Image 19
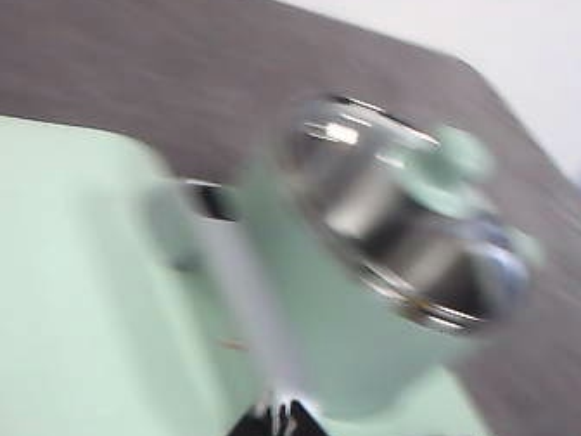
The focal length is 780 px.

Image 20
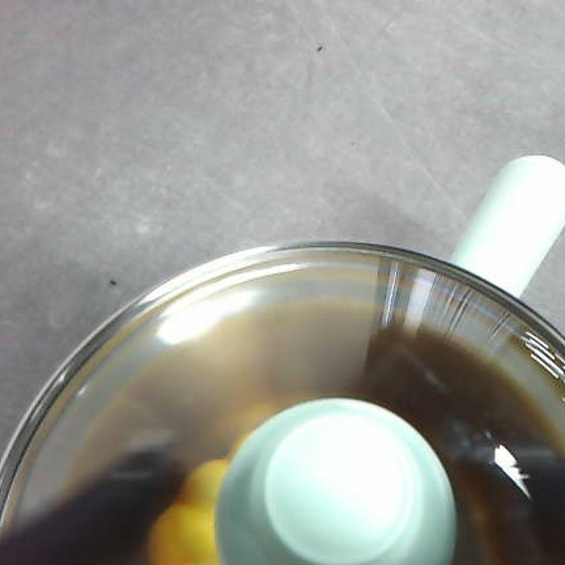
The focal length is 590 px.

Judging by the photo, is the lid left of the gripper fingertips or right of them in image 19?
Right
